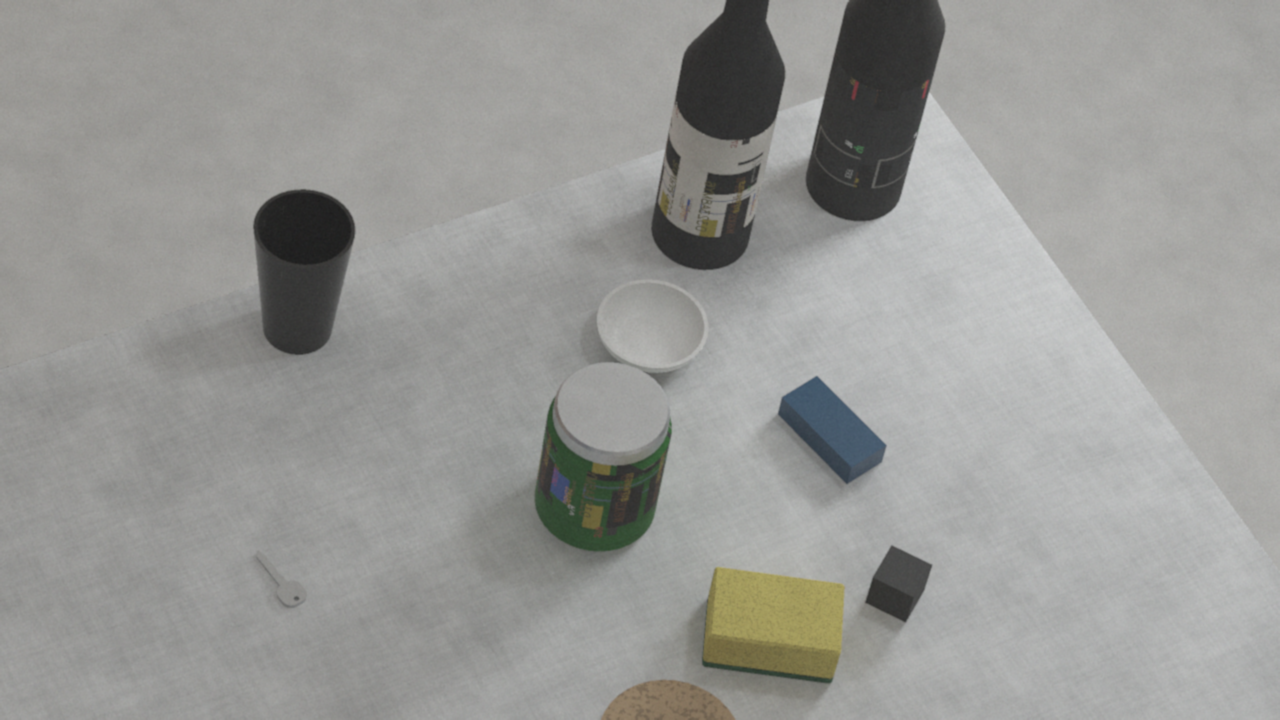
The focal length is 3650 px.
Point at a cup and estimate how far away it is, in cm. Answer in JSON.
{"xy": [301, 267], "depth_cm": 257.3}
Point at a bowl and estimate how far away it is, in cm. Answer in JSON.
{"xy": [652, 325], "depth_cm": 272.1}
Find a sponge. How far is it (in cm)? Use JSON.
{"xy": [773, 625], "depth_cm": 252.5}
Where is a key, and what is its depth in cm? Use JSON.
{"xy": [285, 586], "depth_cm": 254.1}
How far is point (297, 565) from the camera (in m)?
2.557
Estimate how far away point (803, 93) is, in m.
3.773
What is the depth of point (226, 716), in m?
2.476
